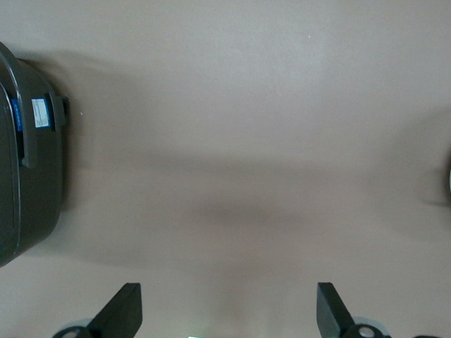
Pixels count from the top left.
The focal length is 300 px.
Identify whether the large black cooker seen at column 27, row 153 is left or right of the gripper in the image.
left

How far must I push the gripper forward so the fingertips line up with the large black cooker seen at column 27, row 153 in cm?
28.3

